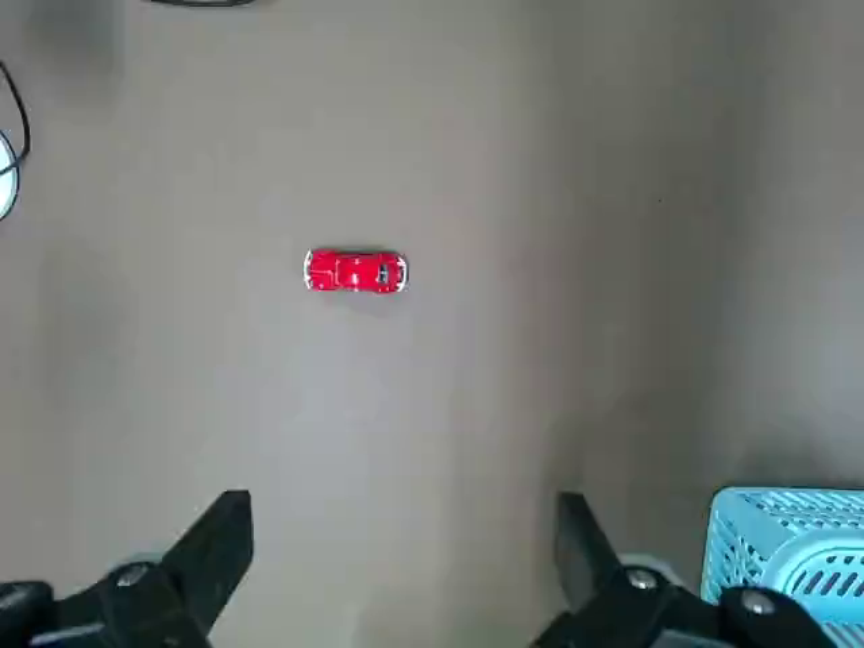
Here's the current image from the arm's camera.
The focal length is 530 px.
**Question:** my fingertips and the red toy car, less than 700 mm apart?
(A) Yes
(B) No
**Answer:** (A) Yes

